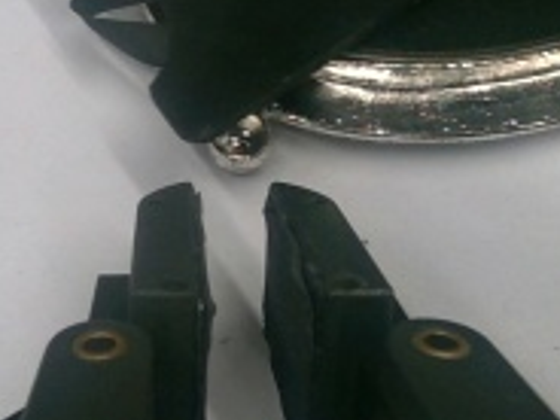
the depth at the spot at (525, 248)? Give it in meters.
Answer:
0.134
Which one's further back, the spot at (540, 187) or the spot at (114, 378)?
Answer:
spot at (540, 187)
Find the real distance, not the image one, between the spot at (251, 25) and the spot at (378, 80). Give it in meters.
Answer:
0.029
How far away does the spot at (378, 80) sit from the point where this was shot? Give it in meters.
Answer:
0.140
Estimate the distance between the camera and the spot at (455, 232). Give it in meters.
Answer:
0.134
